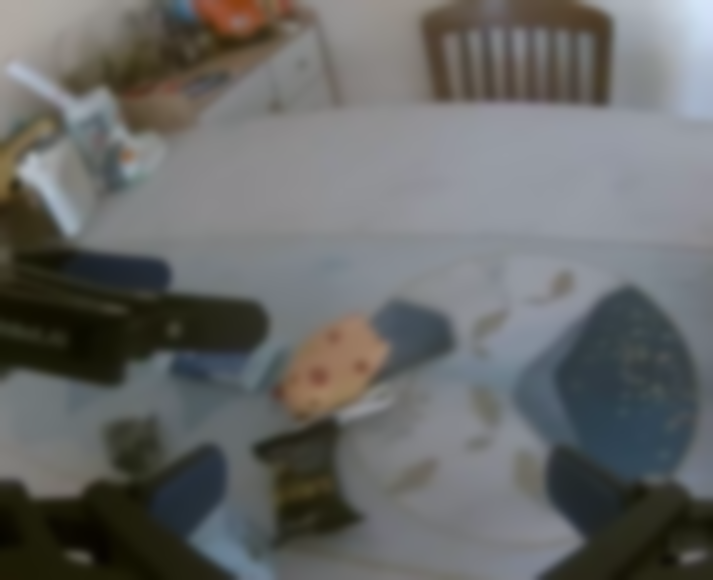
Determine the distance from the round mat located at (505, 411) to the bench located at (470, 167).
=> about 31.2 cm
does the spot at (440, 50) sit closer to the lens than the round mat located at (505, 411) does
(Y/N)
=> N
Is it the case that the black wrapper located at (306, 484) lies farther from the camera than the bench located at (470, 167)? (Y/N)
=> N
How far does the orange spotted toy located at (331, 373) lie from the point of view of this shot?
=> about 31.4 cm
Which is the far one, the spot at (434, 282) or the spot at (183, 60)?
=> the spot at (183, 60)
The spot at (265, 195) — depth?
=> about 59.4 cm
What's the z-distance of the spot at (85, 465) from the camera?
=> about 35.4 cm
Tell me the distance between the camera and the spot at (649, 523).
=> about 6.6 cm
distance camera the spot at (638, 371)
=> about 31.1 cm
